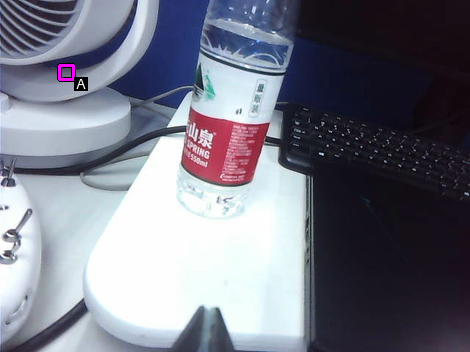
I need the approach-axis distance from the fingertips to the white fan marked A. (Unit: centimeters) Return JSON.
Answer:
{"result_cm": 33.5}
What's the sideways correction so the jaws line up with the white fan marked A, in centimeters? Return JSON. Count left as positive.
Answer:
{"left_cm": 19.8}
